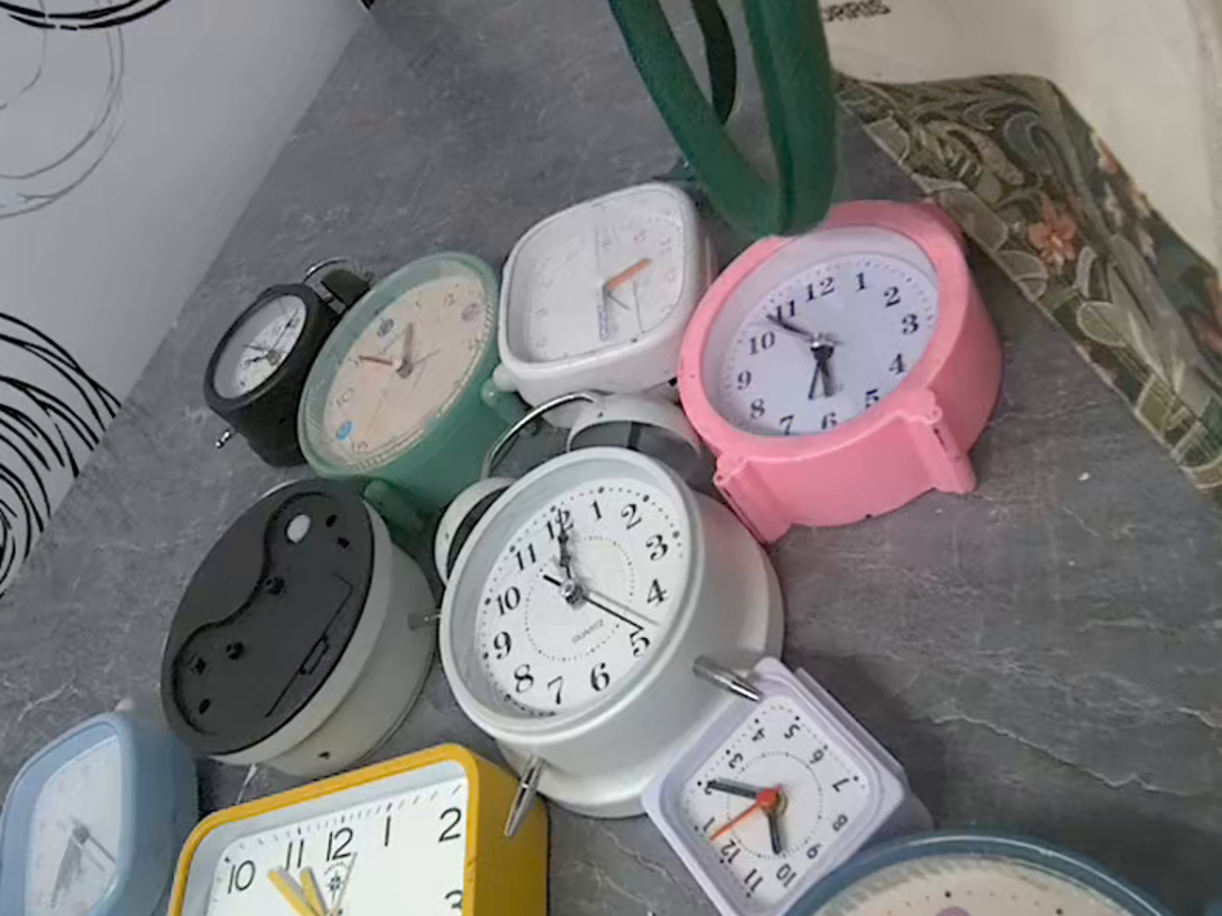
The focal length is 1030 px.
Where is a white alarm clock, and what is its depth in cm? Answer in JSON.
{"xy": [775, 793], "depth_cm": 29.5}
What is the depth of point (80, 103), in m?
0.746
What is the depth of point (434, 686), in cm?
43.0
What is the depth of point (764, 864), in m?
0.291
